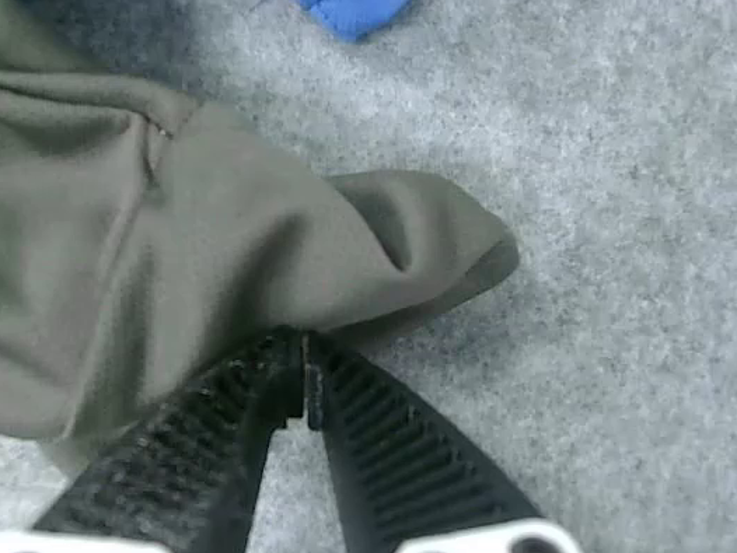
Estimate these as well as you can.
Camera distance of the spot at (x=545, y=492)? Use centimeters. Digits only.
14.1
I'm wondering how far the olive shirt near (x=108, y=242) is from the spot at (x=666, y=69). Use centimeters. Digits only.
13.0
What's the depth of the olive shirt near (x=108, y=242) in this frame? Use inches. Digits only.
4.9
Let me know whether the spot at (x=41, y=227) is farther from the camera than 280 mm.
No
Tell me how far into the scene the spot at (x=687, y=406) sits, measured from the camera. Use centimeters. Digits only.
14.5
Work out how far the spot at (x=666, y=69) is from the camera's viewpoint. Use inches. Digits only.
5.9
